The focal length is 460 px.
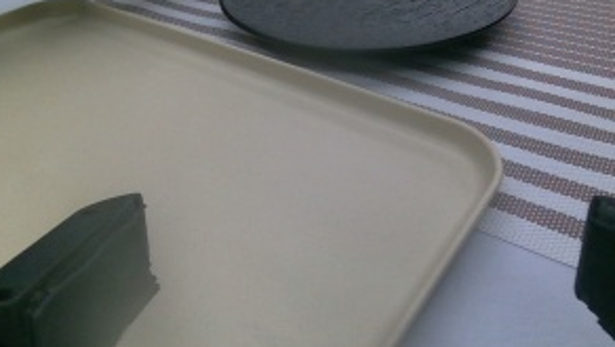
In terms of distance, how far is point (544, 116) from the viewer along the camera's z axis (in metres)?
0.245

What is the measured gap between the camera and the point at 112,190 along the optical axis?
8.56 inches

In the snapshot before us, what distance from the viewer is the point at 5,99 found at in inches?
11.11

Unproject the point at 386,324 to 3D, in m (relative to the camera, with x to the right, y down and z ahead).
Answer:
(0.028, 0.053, 0.158)

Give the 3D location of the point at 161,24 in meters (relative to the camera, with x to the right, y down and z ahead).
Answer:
(-0.102, -0.104, 0.321)

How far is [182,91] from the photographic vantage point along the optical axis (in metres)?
0.277

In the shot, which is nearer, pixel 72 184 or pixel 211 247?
pixel 211 247

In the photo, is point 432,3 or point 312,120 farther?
point 432,3

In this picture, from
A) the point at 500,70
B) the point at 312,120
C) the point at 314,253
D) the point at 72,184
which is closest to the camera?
the point at 314,253

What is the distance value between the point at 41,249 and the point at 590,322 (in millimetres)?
169

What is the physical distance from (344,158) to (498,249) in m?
0.082

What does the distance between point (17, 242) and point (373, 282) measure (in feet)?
0.497

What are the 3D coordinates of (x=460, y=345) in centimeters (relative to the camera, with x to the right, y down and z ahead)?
(5.2, 5.9, 15.3)

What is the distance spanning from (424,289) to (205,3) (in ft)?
1.027

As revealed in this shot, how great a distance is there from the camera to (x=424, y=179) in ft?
0.688

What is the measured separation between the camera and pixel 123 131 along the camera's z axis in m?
0.251

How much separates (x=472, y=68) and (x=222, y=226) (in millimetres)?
189

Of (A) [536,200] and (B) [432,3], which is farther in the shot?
(B) [432,3]

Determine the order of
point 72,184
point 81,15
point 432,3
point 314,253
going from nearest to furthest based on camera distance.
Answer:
point 314,253
point 72,184
point 432,3
point 81,15

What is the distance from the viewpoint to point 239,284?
0.572ft

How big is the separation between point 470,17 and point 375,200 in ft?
0.591

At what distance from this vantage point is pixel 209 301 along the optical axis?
0.558 ft

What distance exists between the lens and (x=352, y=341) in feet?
0.508
